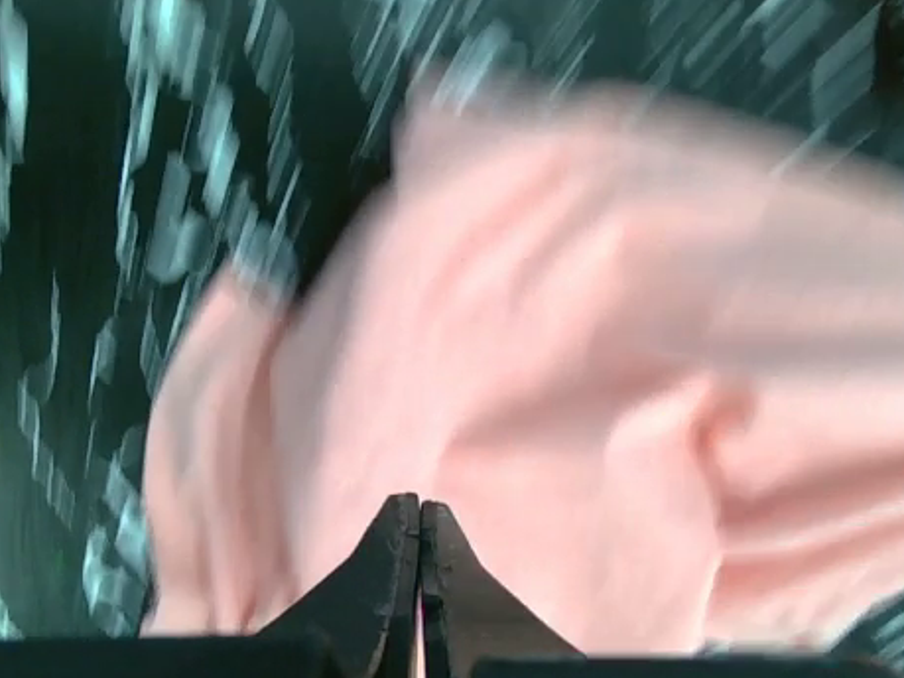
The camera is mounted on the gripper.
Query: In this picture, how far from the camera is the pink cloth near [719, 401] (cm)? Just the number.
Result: 39.2
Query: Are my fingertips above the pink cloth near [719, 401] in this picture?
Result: no
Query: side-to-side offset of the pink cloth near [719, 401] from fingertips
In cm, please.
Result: 14.8 to the right
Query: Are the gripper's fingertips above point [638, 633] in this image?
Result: yes
